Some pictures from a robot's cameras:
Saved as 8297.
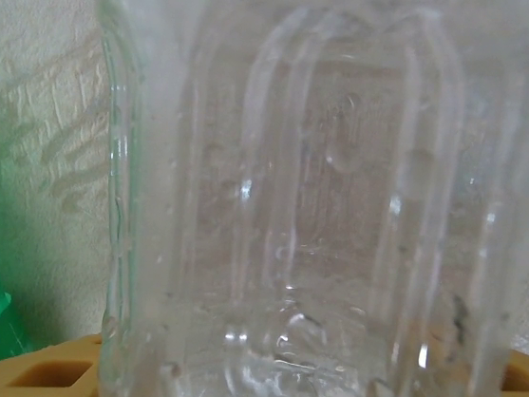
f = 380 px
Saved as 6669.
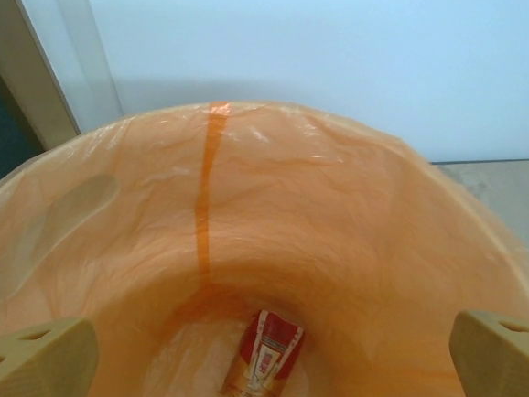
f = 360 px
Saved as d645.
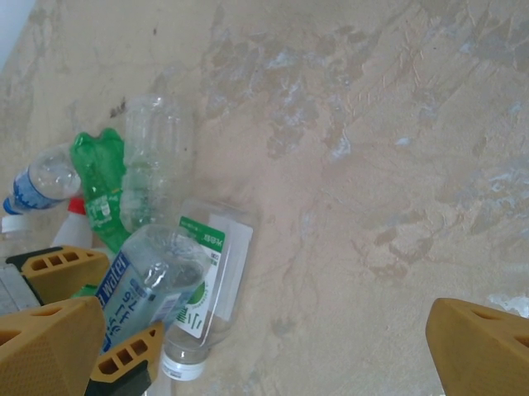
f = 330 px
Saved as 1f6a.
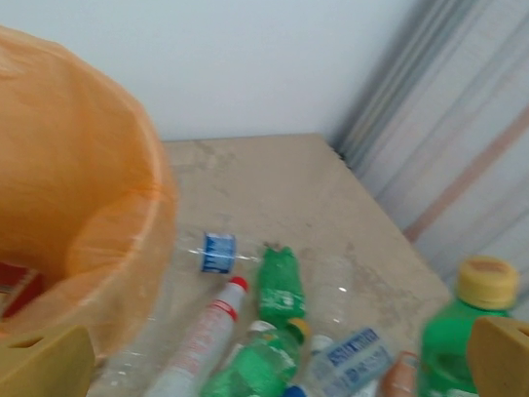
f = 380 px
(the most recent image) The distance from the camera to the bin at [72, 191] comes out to 349 millimeters.
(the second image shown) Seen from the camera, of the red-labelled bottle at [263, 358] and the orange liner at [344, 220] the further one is the red-labelled bottle.
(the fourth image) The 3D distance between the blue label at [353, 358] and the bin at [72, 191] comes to 349 millimeters.
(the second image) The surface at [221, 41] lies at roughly 407 millimeters from the camera.
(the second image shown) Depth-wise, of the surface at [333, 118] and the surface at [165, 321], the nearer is the surface at [333, 118].
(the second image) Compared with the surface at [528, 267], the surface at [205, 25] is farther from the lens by 228 millimeters.
